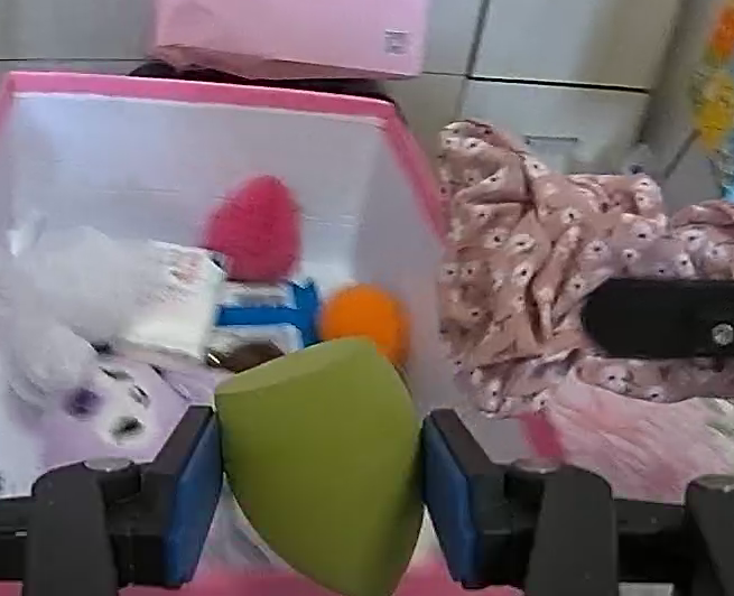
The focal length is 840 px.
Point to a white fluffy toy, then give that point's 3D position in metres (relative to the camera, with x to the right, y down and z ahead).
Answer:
(57, 305), at (-0.121, 0.004, 0.313)

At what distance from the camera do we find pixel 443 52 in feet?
3.856

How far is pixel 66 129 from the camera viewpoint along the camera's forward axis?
414 millimetres

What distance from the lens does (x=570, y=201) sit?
0.203 meters

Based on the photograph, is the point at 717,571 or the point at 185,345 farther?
the point at 185,345

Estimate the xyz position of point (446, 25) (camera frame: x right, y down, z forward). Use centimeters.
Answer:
(11.7, -38.8, 114.9)

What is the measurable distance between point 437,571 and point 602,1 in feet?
3.794

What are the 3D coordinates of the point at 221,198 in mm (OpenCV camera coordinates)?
(-81, -55, 459)

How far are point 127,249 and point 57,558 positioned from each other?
28.7cm

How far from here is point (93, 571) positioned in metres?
0.078

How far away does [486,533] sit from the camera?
0.345 ft

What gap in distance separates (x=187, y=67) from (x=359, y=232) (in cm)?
59.7

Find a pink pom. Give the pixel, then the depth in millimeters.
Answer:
(253,215), 438 millimeters

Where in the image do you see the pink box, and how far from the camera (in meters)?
(192, 92), 0.420 meters

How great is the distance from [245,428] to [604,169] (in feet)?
4.400

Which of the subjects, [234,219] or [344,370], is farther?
[234,219]

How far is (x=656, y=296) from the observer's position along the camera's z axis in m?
0.183

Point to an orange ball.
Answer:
(367, 322)

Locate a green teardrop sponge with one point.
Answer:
[322,473]

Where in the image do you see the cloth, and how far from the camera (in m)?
[529, 260], 0.201 m

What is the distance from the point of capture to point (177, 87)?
1.366 feet

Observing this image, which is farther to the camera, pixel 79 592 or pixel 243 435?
pixel 243 435

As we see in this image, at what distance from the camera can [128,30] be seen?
1.025m
